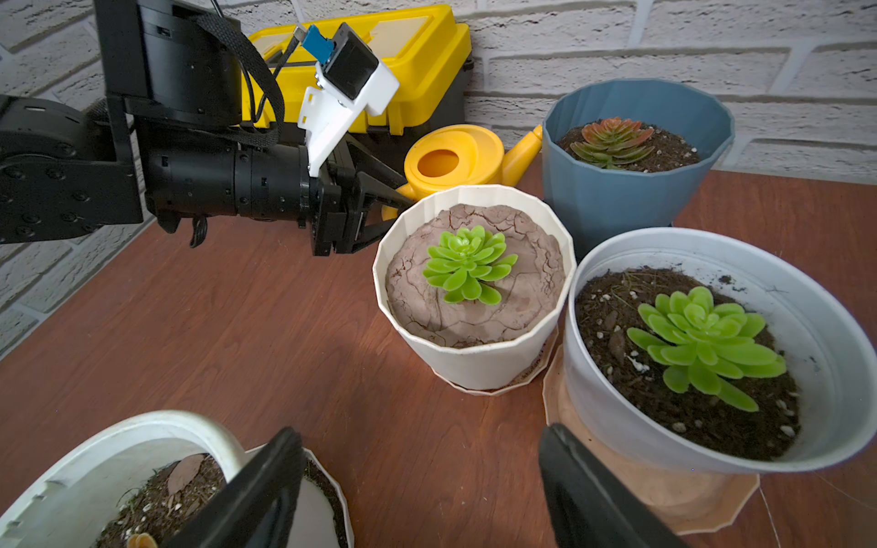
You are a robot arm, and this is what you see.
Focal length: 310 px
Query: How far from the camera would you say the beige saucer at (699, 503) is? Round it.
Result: 21 cm.
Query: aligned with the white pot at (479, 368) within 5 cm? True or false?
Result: False.
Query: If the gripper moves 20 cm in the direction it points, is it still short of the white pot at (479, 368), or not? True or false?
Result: False.
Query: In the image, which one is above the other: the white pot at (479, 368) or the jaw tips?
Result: The white pot at (479, 368).
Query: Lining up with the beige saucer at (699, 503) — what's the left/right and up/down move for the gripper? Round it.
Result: Right by 19 cm / down by 14 cm.
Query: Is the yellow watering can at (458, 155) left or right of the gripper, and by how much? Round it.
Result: Right by 3 cm.
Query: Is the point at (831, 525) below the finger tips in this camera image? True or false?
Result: True.
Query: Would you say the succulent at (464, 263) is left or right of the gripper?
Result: Right.
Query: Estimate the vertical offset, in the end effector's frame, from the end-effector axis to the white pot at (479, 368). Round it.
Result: Down by 6 cm.
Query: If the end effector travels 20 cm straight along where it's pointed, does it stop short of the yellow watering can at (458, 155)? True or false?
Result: True.
